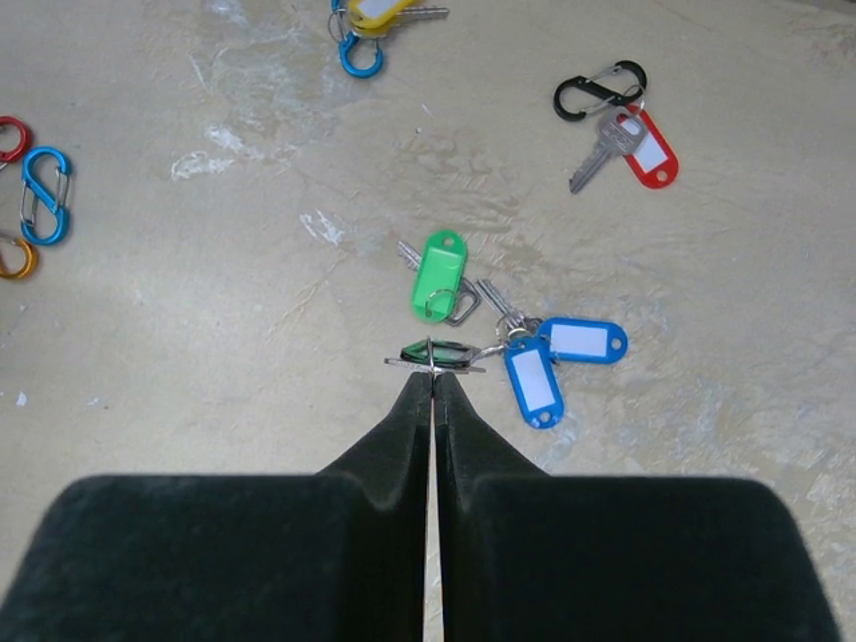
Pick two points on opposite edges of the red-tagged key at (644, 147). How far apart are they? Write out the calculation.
Actual size: about 2.3 cm
Endpoints: (626, 160), (661, 136)
Apparent size = sqrt((661 - 626)^2 + (160 - 136)^2) = 42 px
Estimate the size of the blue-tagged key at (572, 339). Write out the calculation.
Actual size: about 4.8 cm
Endpoints: (539, 336), (628, 344)
Apparent size = sqrt((628 - 539)^2 + (344 - 336)^2) = 89 px
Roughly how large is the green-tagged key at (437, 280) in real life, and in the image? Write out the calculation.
Actual size: about 4.9 cm
Endpoints: (428, 322), (450, 230)
Apparent size = sqrt((450 - 428)^2 + (322 - 230)^2) = 95 px
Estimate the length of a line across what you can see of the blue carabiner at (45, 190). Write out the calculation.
Actual size: about 5.2 cm
Endpoints: (43, 245), (47, 148)
Apparent size = sqrt((47 - 43)^2 + (245 - 148)^2) = 97 px
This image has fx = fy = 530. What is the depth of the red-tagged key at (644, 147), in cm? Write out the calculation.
Depth = focal length * actual size / apparent size = 530 * 2.3 / 42 = 29.0 cm
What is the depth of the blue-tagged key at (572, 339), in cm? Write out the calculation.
Depth = focal length * actual size / apparent size = 530 * 4.8 / 89 = 28.6 cm
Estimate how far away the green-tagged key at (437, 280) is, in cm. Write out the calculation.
Depth = focal length * actual size / apparent size = 530 * 4.9 / 95 = 27.3 cm
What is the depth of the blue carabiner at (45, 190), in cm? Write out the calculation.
Depth = focal length * actual size / apparent size = 530 * 5.2 / 97 = 28.4 cm
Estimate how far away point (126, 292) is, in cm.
27.4
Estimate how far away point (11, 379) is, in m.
0.272
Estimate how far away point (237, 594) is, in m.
0.030
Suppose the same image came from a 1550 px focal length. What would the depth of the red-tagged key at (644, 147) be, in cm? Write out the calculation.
Depth = focal length * actual size / apparent size = 1550 * 2.3 / 42 = 84.9 cm
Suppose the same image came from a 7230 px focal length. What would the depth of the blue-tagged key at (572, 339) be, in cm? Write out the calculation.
Depth = focal length * actual size / apparent size = 7230 * 4.8 / 89 = 389.9 cm
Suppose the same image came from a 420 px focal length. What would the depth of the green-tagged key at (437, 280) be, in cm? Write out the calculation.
Depth = focal length * actual size / apparent size = 420 * 4.9 / 95 = 21.7 cm
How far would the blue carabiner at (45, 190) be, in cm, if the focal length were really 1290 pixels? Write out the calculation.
Depth = focal length * actual size / apparent size = 1290 * 5.2 / 97 = 69.2 cm
